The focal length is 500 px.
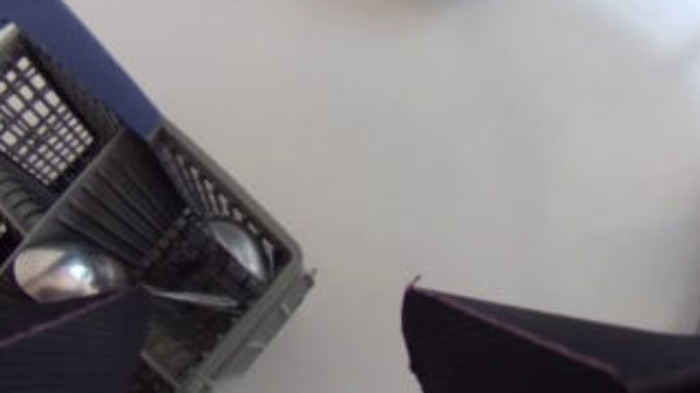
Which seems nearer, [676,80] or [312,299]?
[312,299]

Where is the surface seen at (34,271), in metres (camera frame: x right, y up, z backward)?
(-0.099, -0.025, -0.134)

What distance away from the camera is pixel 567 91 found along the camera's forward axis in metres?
0.321

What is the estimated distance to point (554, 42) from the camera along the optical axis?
1.089 ft

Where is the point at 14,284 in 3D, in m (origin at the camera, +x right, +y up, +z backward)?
(-0.115, -0.033, -0.142)

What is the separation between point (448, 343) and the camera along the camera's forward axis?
0.294 feet

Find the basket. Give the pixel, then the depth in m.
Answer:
(9, 187), 0.164 m

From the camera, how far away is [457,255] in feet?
0.916

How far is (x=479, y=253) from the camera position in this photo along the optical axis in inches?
11.08

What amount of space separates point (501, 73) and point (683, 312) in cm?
21.4

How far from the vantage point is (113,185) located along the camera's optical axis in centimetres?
16.8

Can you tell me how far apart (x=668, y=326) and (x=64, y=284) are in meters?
0.349

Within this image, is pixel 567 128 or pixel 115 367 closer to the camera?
pixel 115 367

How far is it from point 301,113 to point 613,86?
23.2 cm

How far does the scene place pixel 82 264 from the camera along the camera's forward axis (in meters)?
0.144

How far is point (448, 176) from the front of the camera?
0.958 ft

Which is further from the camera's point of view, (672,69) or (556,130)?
(672,69)
